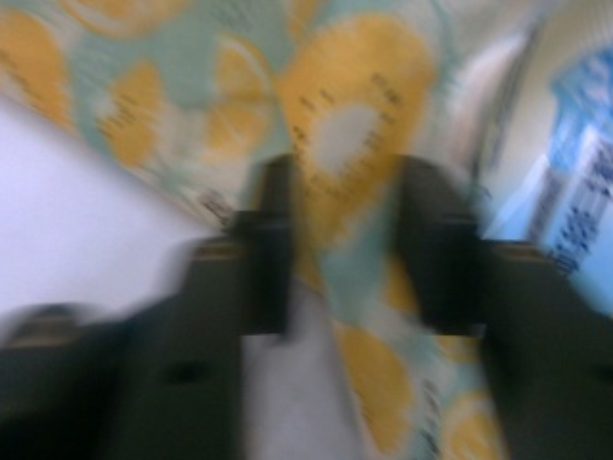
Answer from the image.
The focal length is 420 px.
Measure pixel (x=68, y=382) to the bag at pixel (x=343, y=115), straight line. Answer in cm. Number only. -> 8.4
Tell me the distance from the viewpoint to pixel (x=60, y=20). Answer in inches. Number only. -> 5.4
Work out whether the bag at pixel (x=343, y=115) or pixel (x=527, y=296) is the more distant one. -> bag at pixel (x=343, y=115)
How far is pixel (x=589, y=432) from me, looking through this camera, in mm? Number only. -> 45
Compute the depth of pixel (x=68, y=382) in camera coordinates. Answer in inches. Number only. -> 2.2
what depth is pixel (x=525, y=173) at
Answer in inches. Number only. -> 4.0
